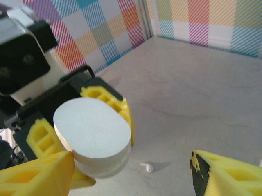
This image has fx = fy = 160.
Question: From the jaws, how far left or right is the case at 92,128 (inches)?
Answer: 1 left

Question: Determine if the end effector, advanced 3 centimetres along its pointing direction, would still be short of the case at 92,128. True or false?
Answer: False.

